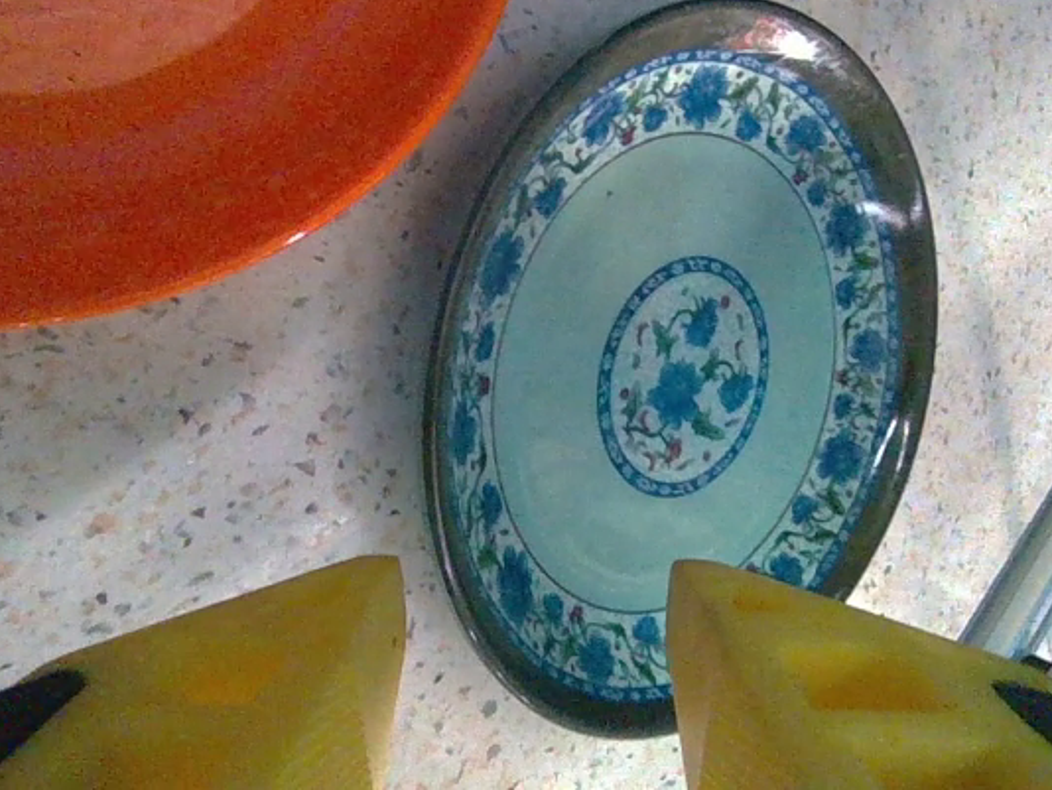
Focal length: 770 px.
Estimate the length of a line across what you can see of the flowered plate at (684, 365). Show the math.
Real size ≈ 14.7 cm
Opposite edges: (601, 730), (763, 4)
Size in pixels = √((763 − 601)² + (730 − 4)²) = 744 px
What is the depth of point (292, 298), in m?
0.12
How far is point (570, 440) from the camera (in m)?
0.16
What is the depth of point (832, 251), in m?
0.19
